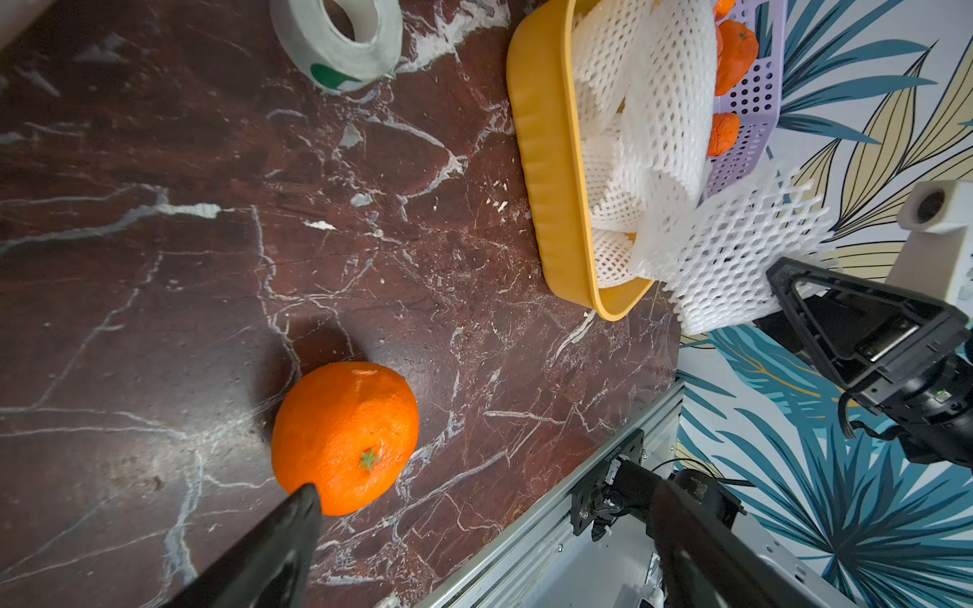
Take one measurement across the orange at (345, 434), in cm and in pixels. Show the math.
True size ~ 7.1 cm
Endpoints: (285, 397), (402, 469)
Apparent size = sqrt((402 - 285)**2 + (469 - 397)**2) = 137 px
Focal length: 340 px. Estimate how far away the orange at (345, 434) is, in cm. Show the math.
Depth = focal length * true size / apparent size = 340 * 7.1 / 137 = 17.6 cm
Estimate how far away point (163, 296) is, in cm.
15.0
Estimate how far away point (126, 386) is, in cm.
14.6
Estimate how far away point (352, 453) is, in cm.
16.6
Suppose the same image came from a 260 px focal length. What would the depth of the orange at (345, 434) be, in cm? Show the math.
Depth = focal length * true size / apparent size = 260 * 7.1 / 137 = 13.5 cm
